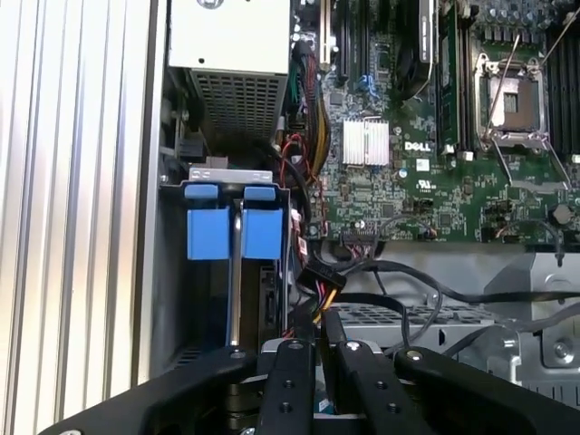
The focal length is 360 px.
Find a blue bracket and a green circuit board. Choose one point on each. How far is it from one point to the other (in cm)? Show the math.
Blue bracket: at (263, 224), depth ~ 19.2 cm
Green circuit board: at (462, 192), depth ~ 35.4 cm
Offset in the image plane ~ 18.8 cm
Depth offset = 35.4 - 19.2 = 16.2 cm
Distance = sqrt(offset in the image plane**2 + depth offset**2) = sqrt(18.8**2 + 16.2**2) = 24.8 cm
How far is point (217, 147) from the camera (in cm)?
32.4
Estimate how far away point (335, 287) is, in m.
0.188
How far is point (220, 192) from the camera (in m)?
0.196
